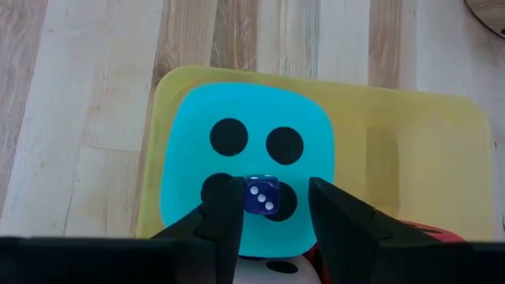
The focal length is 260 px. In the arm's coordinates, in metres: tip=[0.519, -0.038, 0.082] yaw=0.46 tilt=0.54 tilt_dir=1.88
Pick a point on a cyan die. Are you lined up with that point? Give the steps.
Cyan die: at (245, 161)
Spot straight below the gripper: (278, 186)
Error right in the picture: about -0.014 m
Error up in the picture: about 0.012 m
Picture right, in the arm's axes = (cos(yaw), sin(yaw)) = (cos(0.46), sin(0.46)) = (0.896, 0.444)
Picture up, in the arm's axes = (-sin(yaw), cos(yaw)) = (-0.444, 0.896)
Move = error right * picture right + error up * picture up = -0.014 * (0.896, 0.444) + 0.012 * (-0.444, 0.896) = (-0.018, 0.005) m
New position = tip + move = (0.519, -0.038) + (-0.018, 0.005) = (0.501, -0.033) m
Length of the move = sqrt((-0.018)^2 + 0.005^2) = 0.019 m
Lined up (within 0.02 m)? 0.019 < 0.02, so yes
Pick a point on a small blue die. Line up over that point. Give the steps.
Small blue die: at (260, 196)
Spot straight below the gripper: (278, 186)
Error right in the picture: about -0.008 m
Error up in the picture: about -0.004 m
Picture right, in the arm's axes = (cos(yaw), sin(yaw)) = (cos(0.46), sin(0.46)) = (0.896, 0.444)
Picture up, in the arm's axes = (-sin(yaw), cos(yaw)) = (-0.444, 0.896)
Move = error right * picture right + error up * picture up = -0.008 * (0.896, 0.444) + (-0.004) * (-0.444, 0.896) = (-0.005, -0.007) m
New position = tip + move = (0.519, -0.038) + (-0.005, -0.007) = (0.514, -0.045) m
Length of the move = sqrt((-0.005)^2 + (-0.007)^2) = 0.009 m
Lined up before moving (within 0.02 m)? 0.009 < 0.02, so yes
